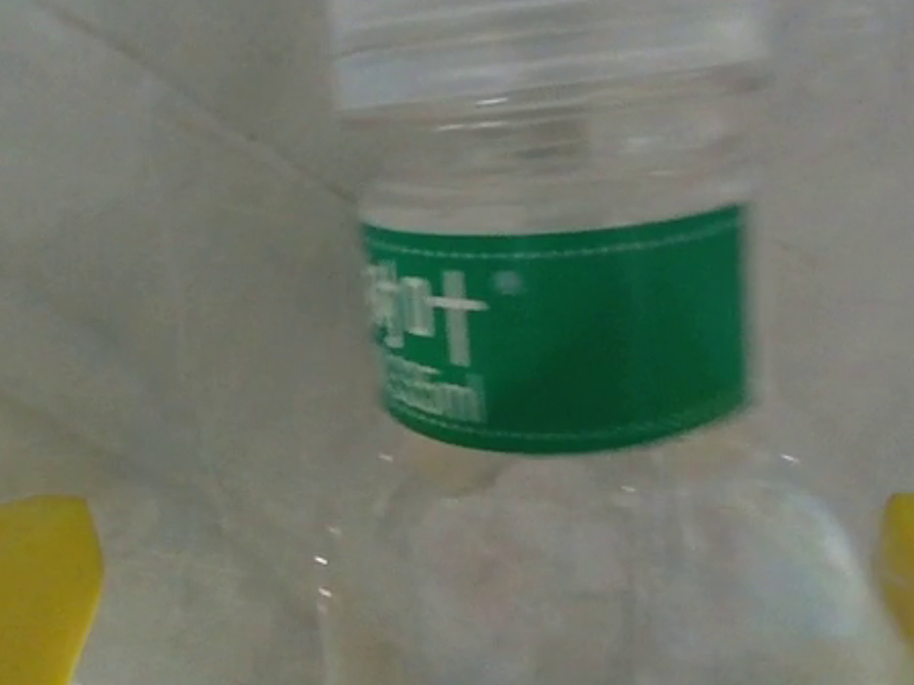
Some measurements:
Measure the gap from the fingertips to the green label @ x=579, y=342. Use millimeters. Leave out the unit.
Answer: 41
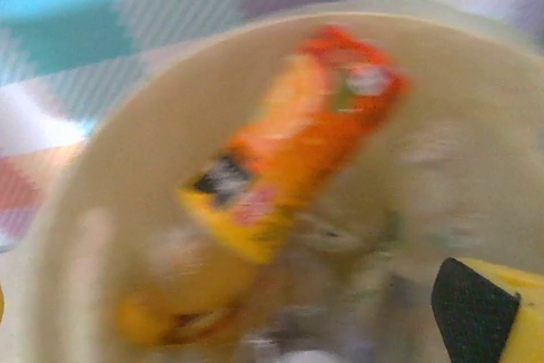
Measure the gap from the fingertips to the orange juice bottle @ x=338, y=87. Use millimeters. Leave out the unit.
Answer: 144
